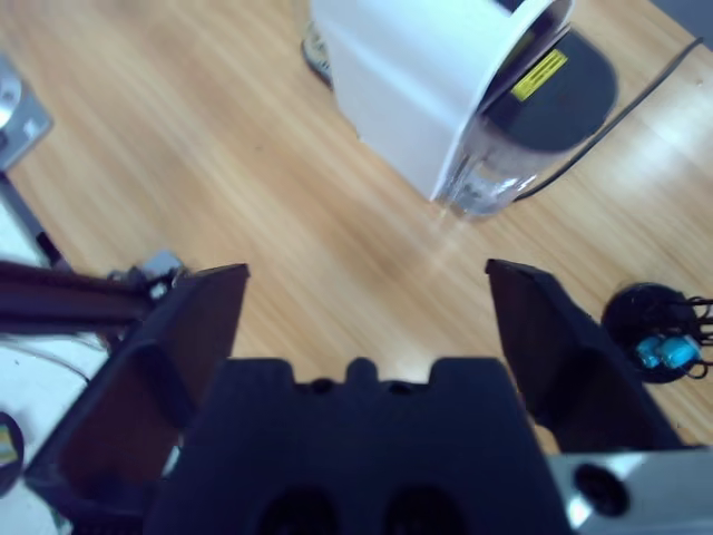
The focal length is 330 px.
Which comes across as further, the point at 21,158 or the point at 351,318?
the point at 21,158

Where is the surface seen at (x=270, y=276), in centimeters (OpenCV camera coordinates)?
(-11.5, -0.7, 40.0)

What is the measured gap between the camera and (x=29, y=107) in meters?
0.440

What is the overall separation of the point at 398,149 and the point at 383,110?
4.7 cm

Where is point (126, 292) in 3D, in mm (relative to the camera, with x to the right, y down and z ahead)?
(-240, 9, 331)

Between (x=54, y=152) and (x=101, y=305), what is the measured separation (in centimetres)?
30.8

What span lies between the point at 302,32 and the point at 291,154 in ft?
0.572

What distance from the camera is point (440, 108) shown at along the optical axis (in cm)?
25.7

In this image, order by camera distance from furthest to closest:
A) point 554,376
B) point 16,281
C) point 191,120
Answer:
point 191,120
point 16,281
point 554,376

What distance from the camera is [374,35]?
25.6 cm

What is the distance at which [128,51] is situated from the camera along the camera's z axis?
17.79 inches

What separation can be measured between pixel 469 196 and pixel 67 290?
0.373 metres

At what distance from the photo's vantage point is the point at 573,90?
0.235 m

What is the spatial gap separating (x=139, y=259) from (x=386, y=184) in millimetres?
321

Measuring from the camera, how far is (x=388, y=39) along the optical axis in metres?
0.248

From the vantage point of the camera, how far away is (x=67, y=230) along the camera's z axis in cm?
42.2

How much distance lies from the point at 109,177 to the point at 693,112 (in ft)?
2.469

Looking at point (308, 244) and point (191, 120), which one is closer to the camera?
point (308, 244)

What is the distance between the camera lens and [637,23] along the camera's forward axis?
1.373 ft

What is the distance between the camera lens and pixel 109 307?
304 mm

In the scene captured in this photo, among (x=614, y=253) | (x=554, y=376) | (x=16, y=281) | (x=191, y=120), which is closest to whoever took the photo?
(x=554, y=376)

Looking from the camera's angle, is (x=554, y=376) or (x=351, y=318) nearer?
(x=554, y=376)

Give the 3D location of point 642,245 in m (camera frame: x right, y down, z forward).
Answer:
(0.324, -0.044, 0.382)
